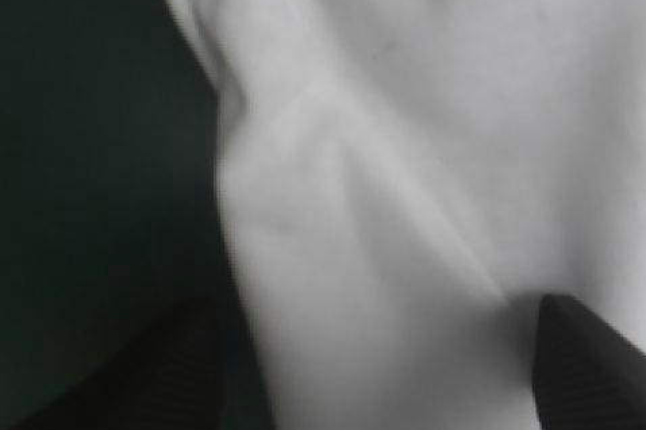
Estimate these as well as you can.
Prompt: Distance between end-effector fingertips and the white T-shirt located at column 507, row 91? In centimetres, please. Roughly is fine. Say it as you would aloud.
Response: five centimetres

